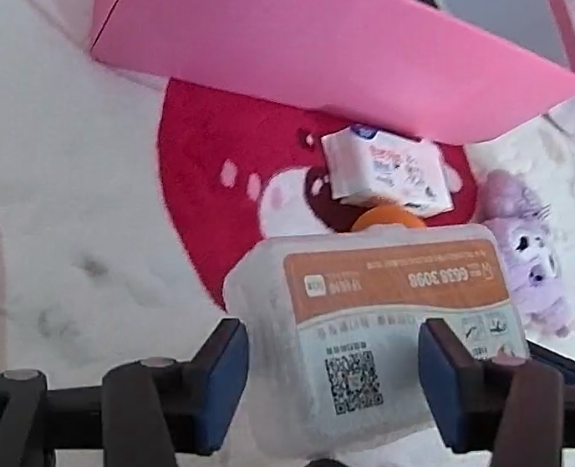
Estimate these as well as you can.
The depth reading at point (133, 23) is 10.6 inches.
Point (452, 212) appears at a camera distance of 16.1 inches.
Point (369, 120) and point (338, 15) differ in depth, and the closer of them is point (338, 15).
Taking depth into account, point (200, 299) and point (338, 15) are 5.6 inches apart.
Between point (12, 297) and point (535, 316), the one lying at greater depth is point (535, 316).
